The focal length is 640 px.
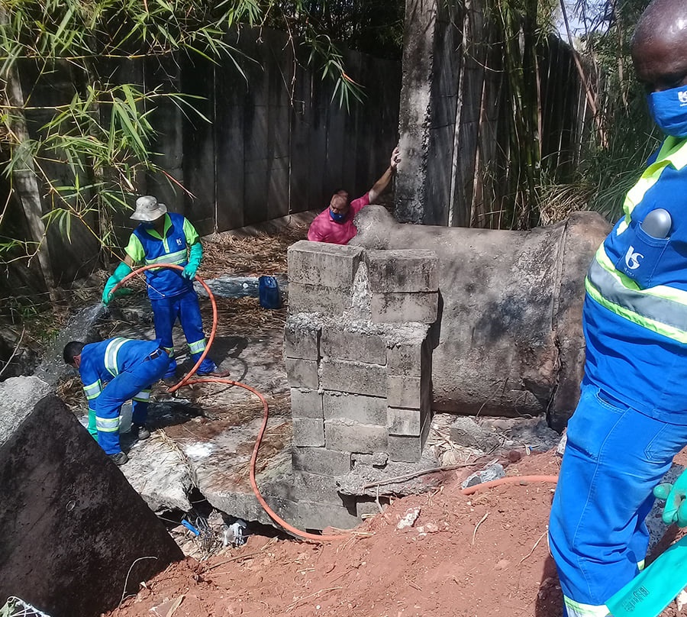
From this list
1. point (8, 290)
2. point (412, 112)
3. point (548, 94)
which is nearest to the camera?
point (412, 112)

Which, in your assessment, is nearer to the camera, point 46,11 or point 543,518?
point 543,518

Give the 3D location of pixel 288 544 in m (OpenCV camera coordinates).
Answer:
(-0.31, 1.34, 3.65)

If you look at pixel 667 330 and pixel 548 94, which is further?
pixel 548 94

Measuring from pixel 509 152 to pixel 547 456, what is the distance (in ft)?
12.8

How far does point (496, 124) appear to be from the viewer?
20.0 ft

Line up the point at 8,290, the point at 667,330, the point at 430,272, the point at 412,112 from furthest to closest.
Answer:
the point at 8,290 > the point at 412,112 > the point at 430,272 > the point at 667,330

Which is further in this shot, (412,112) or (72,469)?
(412,112)

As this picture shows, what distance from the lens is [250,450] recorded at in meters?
4.05

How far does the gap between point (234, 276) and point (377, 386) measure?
424cm

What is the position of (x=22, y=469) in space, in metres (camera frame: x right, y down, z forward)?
(-1.24, 0.62, 2.49)

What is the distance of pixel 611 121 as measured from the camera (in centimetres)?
561

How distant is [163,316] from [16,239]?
5.19ft

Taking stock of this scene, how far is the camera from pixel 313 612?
265 cm

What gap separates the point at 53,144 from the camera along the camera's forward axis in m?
4.99

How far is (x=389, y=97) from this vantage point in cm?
1177

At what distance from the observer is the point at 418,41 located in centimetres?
430

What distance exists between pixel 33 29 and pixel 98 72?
110 centimetres

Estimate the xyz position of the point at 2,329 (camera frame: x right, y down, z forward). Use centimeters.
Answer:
(-281, 17, 531)

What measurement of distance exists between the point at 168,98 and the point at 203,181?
1095mm

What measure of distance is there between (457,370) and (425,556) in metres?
1.08

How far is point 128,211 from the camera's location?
6.75m

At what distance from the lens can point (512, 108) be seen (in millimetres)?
6078
